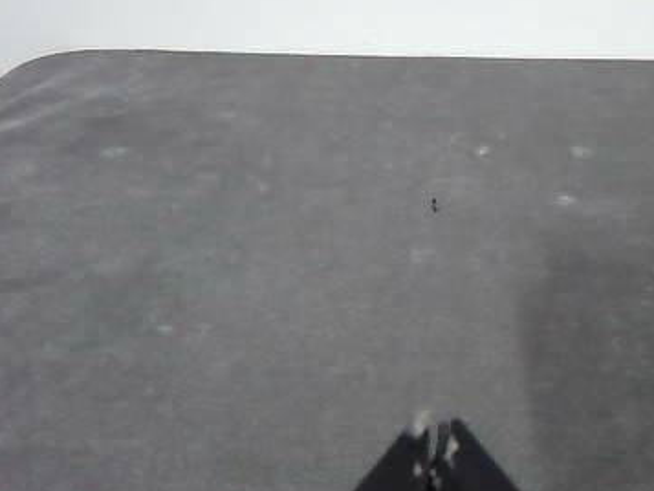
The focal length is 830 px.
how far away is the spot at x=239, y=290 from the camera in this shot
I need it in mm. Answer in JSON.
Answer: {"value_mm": 406}
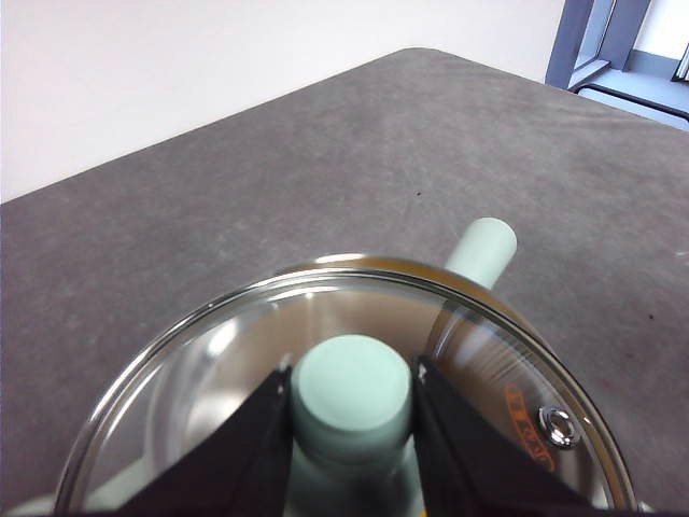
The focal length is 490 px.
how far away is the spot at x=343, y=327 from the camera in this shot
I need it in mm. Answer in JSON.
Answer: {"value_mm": 183}
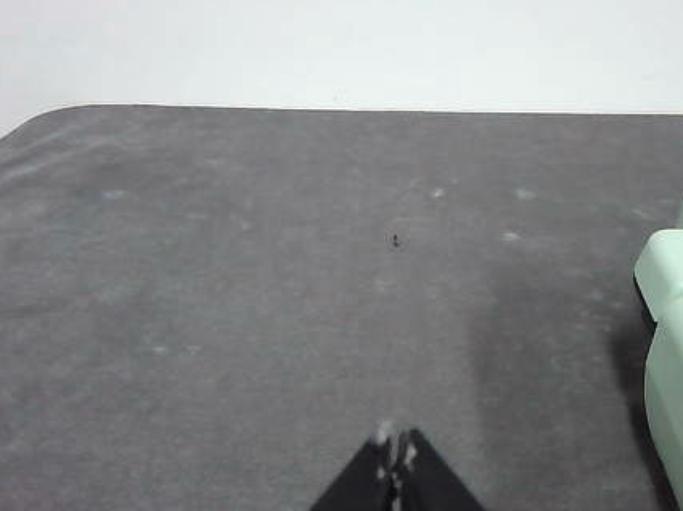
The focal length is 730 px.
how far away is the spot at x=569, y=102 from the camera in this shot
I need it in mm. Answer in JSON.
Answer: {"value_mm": 689}
